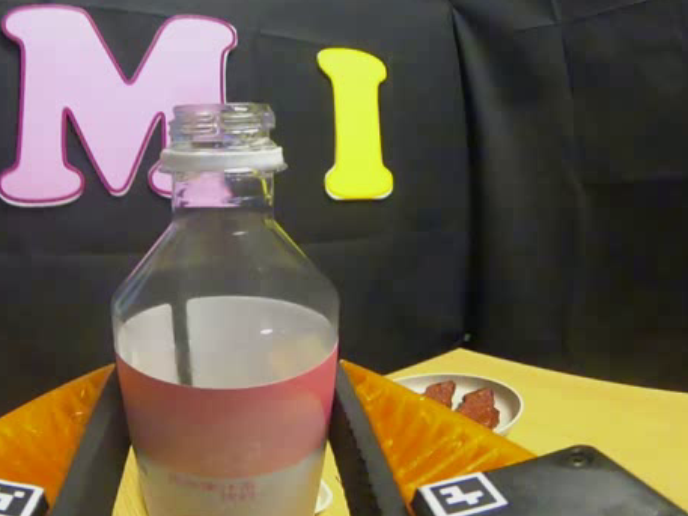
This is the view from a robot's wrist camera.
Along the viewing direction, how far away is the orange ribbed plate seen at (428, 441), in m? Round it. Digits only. 0.11
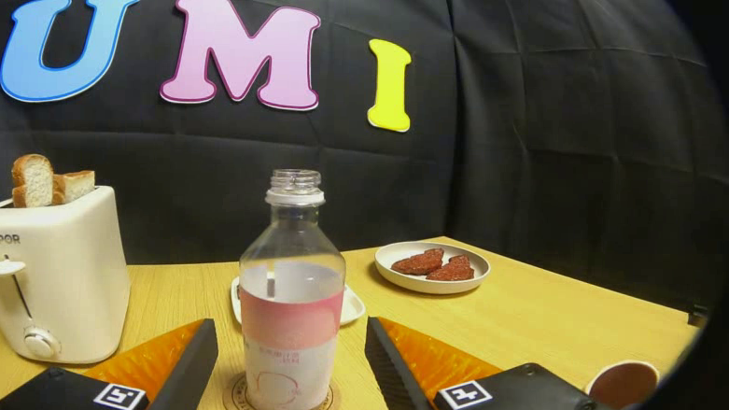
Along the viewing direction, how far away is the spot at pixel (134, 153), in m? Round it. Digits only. 0.41
